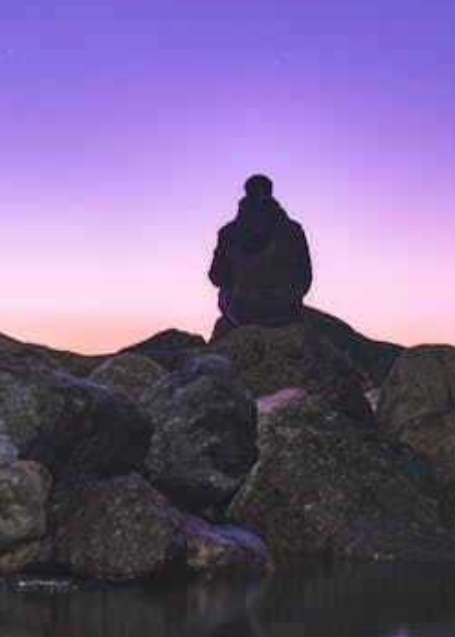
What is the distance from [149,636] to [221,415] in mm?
4433

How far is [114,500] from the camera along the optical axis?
29.3ft

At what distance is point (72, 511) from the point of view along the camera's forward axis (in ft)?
29.7

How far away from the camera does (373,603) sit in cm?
756

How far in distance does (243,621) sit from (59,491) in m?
3.02

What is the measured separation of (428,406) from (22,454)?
5750 mm

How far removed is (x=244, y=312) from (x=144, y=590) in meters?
9.57

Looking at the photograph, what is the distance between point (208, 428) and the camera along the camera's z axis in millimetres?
10589

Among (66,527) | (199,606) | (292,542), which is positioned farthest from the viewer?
(292,542)

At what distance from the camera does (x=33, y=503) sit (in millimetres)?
8743

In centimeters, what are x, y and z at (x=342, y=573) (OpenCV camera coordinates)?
(83, 182, 919)

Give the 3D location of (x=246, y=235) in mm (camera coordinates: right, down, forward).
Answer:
(271, -1157, 17673)

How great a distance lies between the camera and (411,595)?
789 centimetres

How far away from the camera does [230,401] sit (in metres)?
10.7

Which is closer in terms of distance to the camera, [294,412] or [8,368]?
[8,368]

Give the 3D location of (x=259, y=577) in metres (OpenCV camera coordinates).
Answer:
(0.23, 1.79, 8.92)

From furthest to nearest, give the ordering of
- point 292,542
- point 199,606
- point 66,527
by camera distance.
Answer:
point 292,542 > point 66,527 > point 199,606

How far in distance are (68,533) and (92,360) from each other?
531 cm

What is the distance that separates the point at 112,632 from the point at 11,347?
197 inches

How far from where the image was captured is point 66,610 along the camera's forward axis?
290 inches

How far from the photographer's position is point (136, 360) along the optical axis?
41.8ft

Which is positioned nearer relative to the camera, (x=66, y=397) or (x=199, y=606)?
(x=199, y=606)
